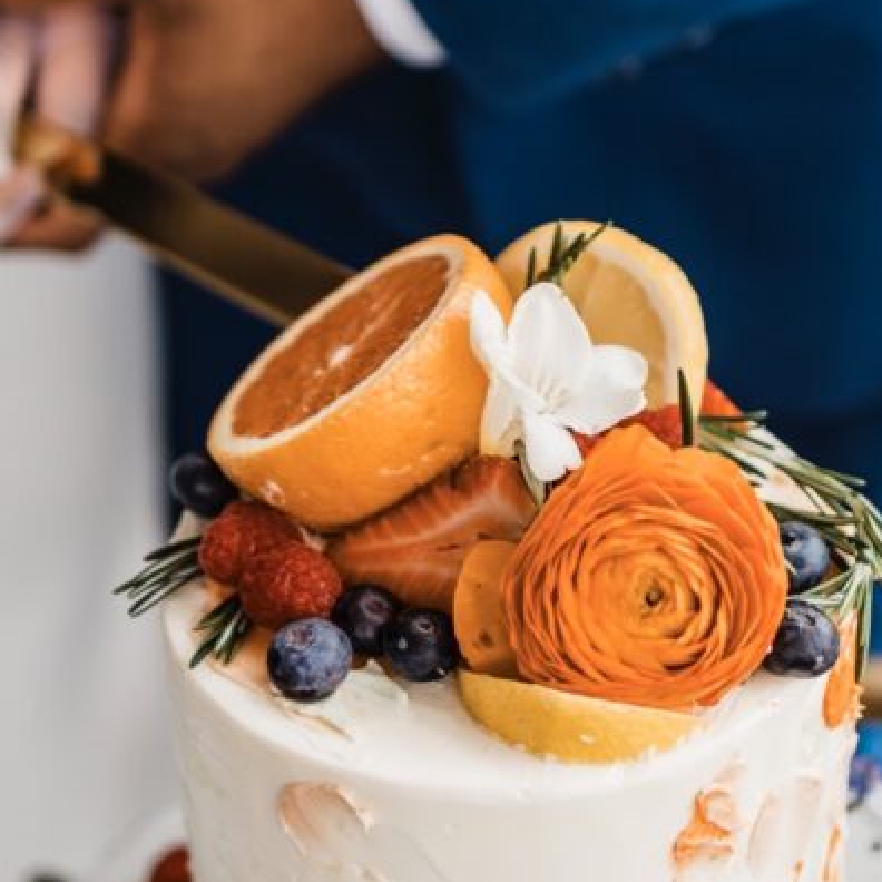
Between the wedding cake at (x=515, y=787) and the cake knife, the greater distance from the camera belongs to the cake knife.
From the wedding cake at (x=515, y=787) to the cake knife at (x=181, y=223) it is 241 millimeters.
